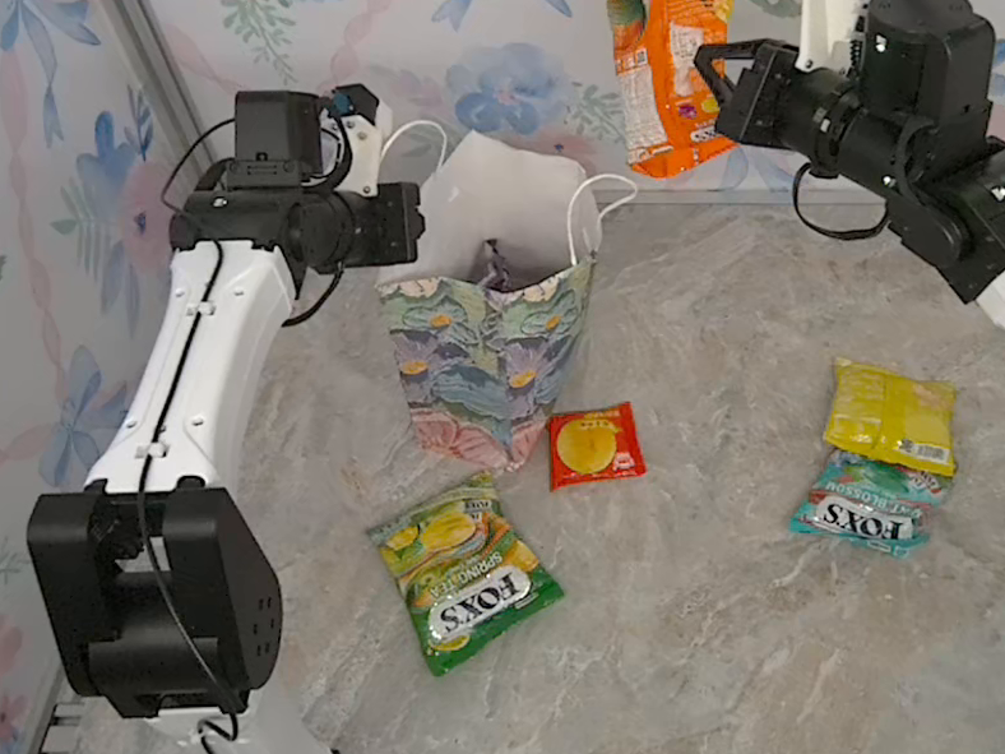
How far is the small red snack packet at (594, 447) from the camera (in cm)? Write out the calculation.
True size: about 10.0 cm
Opposite edges: (547, 455), (642, 439)
Size in the image = sqrt((642 - 547)^2 + (455 - 439)^2) = 96 px
Focal length: about 950 px
Depth = focal length * true size / size in the image = 950 * 10.0 / 96 = 99.0 cm
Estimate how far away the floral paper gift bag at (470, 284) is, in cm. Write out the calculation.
True size: about 30.6 cm
Opposite edges: (416, 428), (523, 139)
Size in the image = sqrt((523 - 416)^2 + (428 - 139)^2) = 308 px
Depth = focal length * true size / size in the image = 950 * 30.6 / 308 = 94.4 cm
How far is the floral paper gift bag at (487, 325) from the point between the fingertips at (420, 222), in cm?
12.4
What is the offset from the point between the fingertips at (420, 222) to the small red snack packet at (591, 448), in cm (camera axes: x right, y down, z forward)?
15.3, 22.5, 11.6
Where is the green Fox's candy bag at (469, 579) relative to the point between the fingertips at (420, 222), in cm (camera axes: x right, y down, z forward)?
4.4, 33.0, 1.0
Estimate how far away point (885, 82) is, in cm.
54.0
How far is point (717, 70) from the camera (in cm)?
69.5
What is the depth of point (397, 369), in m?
0.88
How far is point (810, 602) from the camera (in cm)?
90.0
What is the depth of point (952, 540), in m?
0.94
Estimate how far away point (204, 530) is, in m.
0.45
